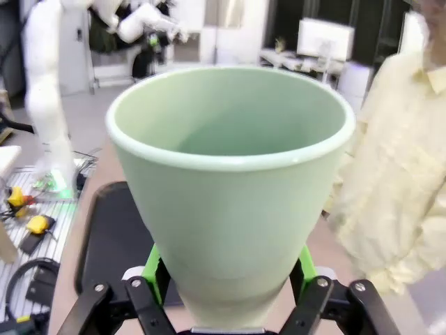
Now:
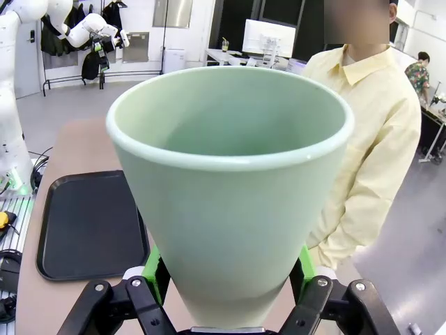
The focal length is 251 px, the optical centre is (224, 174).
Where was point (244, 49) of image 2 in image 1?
[298, 51]
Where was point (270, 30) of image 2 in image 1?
[324, 31]
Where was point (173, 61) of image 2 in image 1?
[226, 62]
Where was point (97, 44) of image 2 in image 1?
[152, 38]
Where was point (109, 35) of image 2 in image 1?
[165, 31]
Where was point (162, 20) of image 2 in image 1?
[214, 18]
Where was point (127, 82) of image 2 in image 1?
hidden
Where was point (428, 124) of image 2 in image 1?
out of view
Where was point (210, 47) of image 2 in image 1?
[263, 48]
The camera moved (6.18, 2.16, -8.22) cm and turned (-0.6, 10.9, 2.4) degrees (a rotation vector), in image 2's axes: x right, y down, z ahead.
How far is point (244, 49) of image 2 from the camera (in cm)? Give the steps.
Match in image 1: (298, 51)
Lens distortion: too large to triangulate
Estimated depth: about 280.5 cm
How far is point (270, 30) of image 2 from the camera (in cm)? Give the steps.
Match in image 1: (324, 31)
Lens distortion: too large to triangulate
Estimated depth: about 268.9 cm
